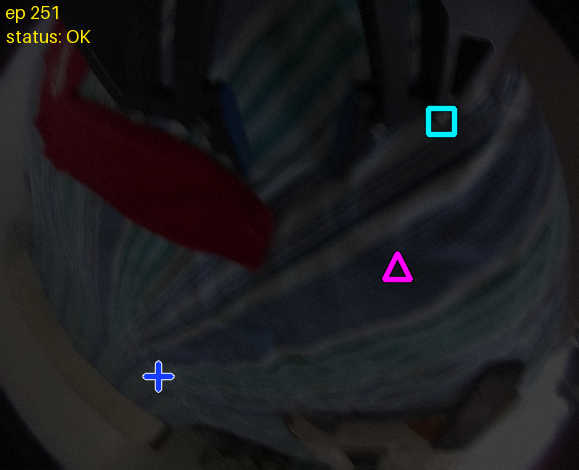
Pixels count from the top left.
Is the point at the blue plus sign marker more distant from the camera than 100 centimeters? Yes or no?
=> No.
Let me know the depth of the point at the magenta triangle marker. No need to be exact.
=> 12 centimeters.
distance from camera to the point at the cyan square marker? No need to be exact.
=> 6 centimeters.
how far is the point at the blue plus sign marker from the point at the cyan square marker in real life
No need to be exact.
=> 93 centimeters.
